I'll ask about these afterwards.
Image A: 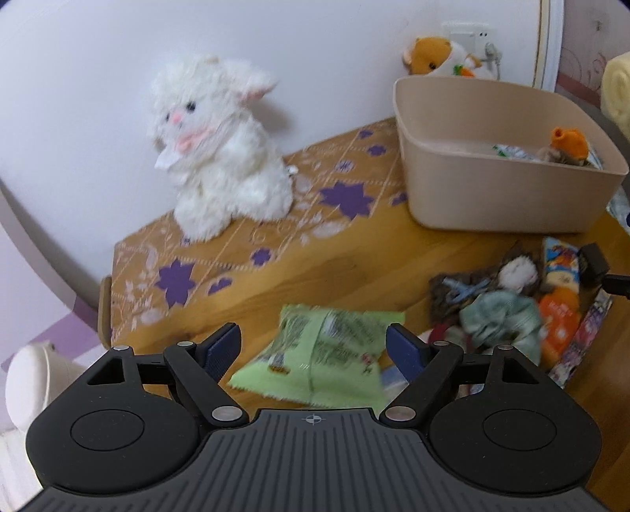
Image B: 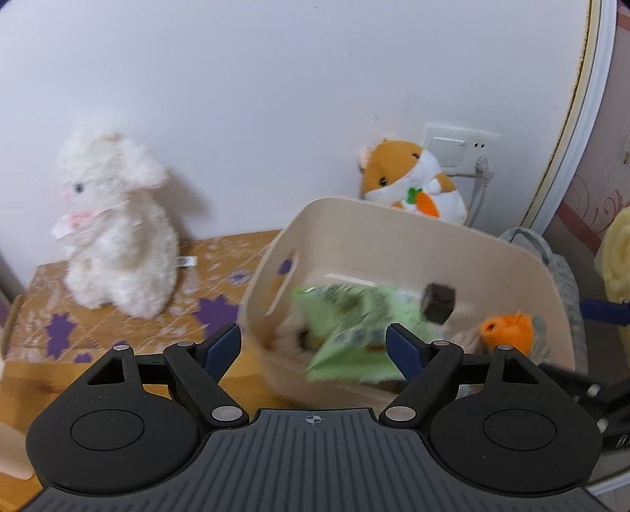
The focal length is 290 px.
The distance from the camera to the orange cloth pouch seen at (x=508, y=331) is 0.225m.
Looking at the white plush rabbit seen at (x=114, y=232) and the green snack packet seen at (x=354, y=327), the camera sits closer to the green snack packet.
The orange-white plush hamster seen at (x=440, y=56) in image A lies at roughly 0.355m from the camera.
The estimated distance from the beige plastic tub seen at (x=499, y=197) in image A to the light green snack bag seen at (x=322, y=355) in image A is 0.220m.
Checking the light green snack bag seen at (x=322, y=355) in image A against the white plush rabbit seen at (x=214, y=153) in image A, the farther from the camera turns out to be the white plush rabbit.
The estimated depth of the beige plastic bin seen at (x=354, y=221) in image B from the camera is 0.329m.
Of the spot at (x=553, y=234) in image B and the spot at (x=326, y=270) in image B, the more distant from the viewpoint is the spot at (x=553, y=234) in image B.
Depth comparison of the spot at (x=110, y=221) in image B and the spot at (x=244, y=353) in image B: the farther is the spot at (x=244, y=353) in image B.
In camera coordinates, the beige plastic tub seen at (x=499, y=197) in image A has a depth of 0.243m.
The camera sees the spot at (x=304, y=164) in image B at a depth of 0.406m.
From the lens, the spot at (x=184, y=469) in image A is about 0.043m away.
